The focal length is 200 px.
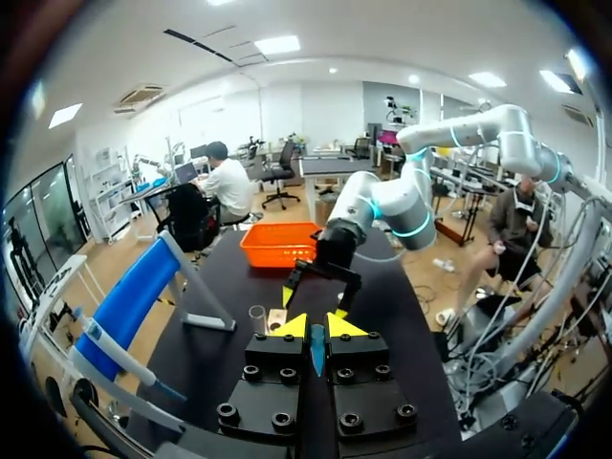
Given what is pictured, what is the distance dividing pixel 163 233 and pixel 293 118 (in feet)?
16.799

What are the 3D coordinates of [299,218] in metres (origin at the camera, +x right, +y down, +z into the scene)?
(-0.217, -0.280, 2.713)

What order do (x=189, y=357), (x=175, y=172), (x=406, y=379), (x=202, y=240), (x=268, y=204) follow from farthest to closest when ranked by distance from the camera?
(x=268, y=204) > (x=175, y=172) > (x=202, y=240) > (x=189, y=357) > (x=406, y=379)

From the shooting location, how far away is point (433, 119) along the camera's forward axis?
14.131ft

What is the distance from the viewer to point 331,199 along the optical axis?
2396mm

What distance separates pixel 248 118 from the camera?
4376mm

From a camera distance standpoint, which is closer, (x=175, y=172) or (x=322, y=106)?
(x=175, y=172)

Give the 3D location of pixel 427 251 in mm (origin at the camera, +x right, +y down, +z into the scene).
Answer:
(1199, 124, 1947)

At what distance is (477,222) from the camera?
2507 millimetres

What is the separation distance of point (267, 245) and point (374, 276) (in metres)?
0.392

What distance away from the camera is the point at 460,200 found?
3.389 metres

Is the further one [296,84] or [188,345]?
[296,84]

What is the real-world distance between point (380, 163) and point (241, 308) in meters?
4.820

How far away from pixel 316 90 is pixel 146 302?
5.399 meters

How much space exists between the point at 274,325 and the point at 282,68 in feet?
14.353

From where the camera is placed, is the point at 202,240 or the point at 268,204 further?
the point at 268,204

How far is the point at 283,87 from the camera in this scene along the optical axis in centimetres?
398.3

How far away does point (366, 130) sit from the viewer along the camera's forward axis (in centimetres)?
460.6

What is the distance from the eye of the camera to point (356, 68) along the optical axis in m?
2.985

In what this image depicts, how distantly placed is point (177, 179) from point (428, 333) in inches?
94.64

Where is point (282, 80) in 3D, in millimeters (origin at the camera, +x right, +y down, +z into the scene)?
(-811, -3852, 3775)

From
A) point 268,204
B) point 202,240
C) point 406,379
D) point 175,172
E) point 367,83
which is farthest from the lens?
point 367,83

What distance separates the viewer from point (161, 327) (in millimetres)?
1181
